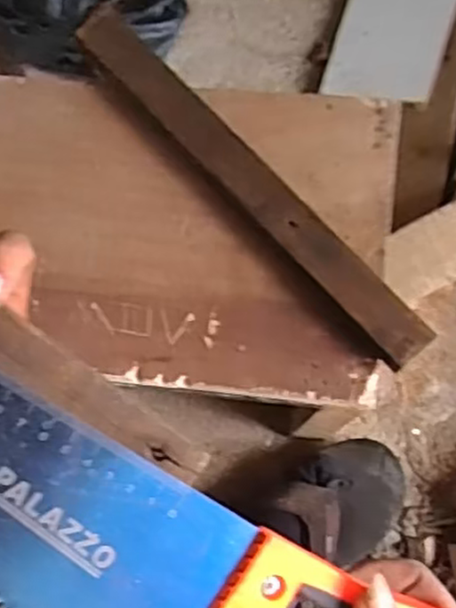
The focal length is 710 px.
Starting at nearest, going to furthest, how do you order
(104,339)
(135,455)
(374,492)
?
1. (135,455)
2. (104,339)
3. (374,492)

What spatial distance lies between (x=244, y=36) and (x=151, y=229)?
384mm

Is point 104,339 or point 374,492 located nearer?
point 104,339

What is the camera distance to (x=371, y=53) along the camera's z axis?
801mm

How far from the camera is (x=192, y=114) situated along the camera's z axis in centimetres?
53.1

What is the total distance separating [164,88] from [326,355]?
22.0cm

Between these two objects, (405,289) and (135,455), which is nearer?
(135,455)

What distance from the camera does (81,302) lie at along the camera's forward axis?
51.0 cm

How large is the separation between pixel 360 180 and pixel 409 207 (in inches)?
7.65

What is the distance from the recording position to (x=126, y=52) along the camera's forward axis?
0.54 metres

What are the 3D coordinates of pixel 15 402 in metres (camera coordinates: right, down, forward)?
(-0.079, 0.036, 0.254)

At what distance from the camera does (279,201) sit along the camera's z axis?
0.52 m

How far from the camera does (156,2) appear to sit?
81.5cm

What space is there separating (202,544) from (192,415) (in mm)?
423

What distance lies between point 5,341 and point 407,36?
2.167 ft

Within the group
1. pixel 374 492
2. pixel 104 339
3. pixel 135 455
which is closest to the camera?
pixel 135 455

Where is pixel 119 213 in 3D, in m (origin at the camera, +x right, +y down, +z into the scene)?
(-0.081, -0.063, 0.530)

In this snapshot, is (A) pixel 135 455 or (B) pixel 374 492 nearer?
(A) pixel 135 455

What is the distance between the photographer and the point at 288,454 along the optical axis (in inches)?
26.49

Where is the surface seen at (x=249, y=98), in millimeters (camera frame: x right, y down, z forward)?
(11, -145, 561)

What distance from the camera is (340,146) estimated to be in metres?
0.56

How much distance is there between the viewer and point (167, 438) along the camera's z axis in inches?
10.78

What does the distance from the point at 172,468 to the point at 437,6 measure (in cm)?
67.2
